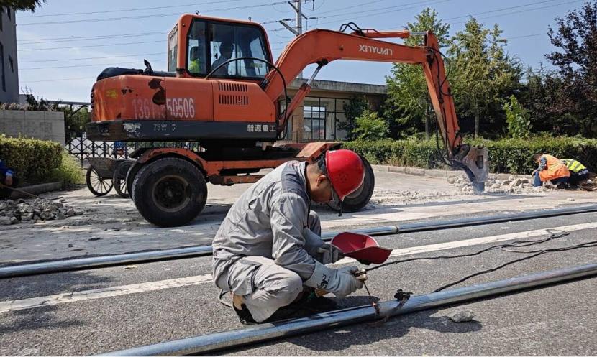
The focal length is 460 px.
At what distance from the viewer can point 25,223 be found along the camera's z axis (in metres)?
7.53

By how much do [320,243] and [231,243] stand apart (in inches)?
27.6

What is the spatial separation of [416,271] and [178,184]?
4397 mm

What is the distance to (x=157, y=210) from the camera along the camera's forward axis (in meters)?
7.12

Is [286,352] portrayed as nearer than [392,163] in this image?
Yes

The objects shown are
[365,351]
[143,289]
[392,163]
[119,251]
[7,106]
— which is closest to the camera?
[365,351]

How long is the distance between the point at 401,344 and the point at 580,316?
1427 millimetres

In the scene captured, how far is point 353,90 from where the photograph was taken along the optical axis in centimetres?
2695

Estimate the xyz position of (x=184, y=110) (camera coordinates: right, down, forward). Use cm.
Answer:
(-189, -112, 754)

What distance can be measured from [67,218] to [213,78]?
11.5 feet

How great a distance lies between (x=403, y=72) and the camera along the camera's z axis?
22.4 metres

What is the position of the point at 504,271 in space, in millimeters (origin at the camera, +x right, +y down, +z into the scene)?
(1978, 891, 4375)

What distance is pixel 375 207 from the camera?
9.14 m

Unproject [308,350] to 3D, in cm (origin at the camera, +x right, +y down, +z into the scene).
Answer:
(6, 105, 278)

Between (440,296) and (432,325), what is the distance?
422 millimetres

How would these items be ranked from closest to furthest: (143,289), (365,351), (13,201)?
(365,351)
(143,289)
(13,201)

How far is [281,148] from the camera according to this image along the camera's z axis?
357 inches

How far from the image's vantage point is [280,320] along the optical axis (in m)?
3.12

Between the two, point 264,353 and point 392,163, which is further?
point 392,163

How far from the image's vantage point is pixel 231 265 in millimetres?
3062

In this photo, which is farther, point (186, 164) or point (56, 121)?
point (56, 121)

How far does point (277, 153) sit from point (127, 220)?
9.87 feet

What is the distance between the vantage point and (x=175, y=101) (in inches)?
295
